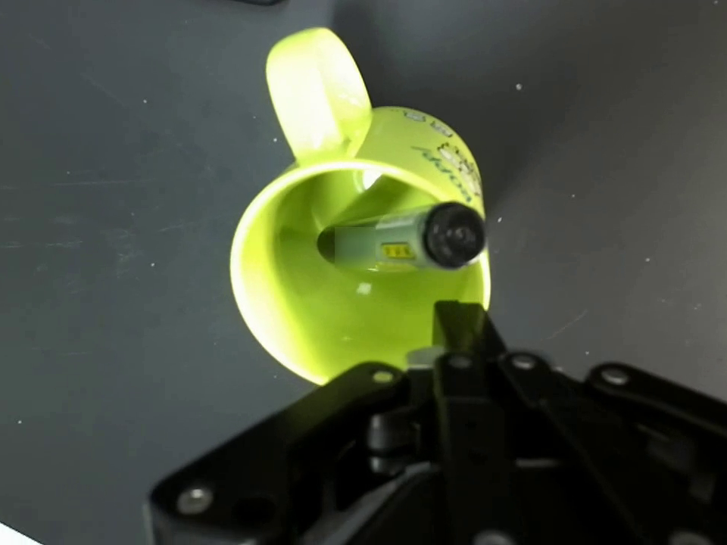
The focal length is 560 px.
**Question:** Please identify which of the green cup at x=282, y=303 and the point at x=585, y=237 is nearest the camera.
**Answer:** green cup at x=282, y=303

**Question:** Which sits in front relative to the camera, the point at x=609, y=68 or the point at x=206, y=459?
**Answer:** point at x=206, y=459

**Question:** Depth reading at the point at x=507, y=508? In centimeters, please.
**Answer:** 7.5

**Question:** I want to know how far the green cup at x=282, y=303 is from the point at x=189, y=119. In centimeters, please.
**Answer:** 11.5

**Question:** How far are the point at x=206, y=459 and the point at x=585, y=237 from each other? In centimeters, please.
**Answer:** 21.8

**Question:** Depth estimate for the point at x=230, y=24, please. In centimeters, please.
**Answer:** 24.5

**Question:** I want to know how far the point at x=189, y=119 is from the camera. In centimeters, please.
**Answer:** 26.8

